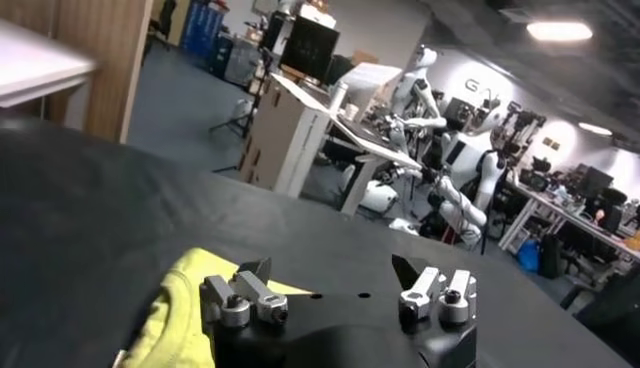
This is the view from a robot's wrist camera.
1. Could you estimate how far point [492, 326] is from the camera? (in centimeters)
54.9 cm
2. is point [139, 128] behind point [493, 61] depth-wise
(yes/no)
no
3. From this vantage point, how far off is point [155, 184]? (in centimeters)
48.7 cm
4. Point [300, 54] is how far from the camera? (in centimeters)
222.6 cm
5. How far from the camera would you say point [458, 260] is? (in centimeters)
73.8 cm
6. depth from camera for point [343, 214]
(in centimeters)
68.5 cm
